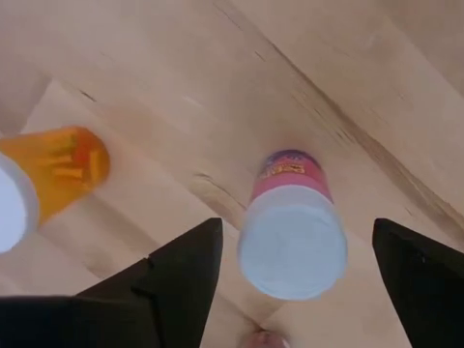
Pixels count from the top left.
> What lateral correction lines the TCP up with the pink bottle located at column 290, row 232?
0.004 meters left.
